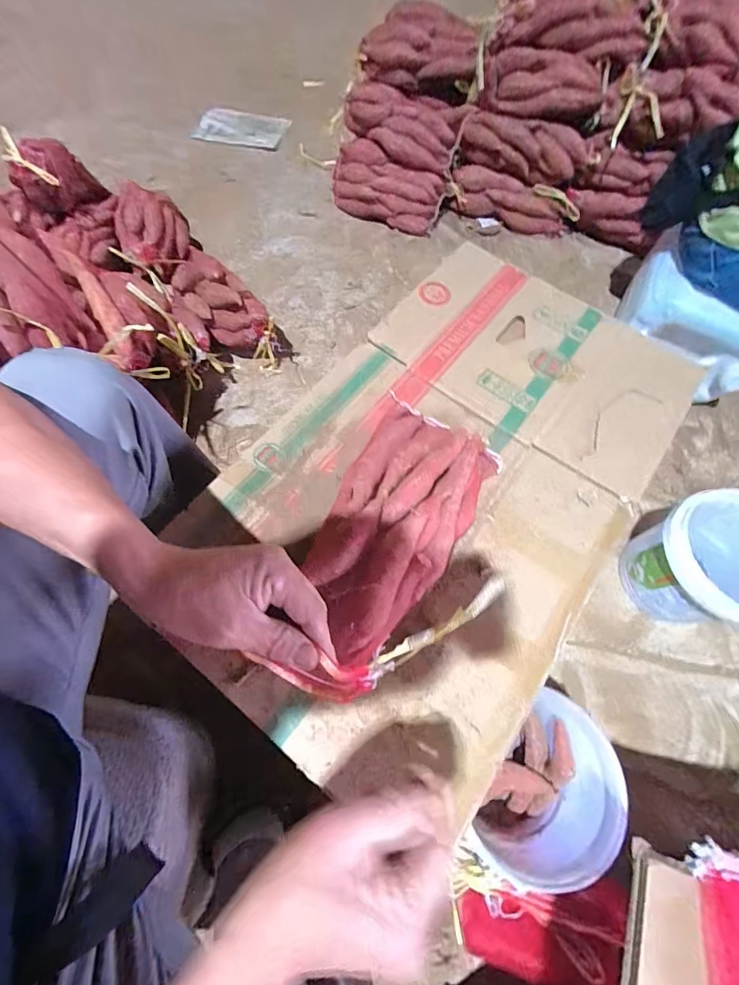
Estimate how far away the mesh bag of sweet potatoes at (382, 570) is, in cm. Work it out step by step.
Opposite edges: (436, 420), (335, 700)
Real size ~ 31.3 cm
Apparent size = sqrt((436 - 335)**2 + (700 - 420)**2) = 298 px
Focal length ~ 410 px
Depth = focal length * real size / apparent size = 410 * 31.3 / 298 = 43.1 cm
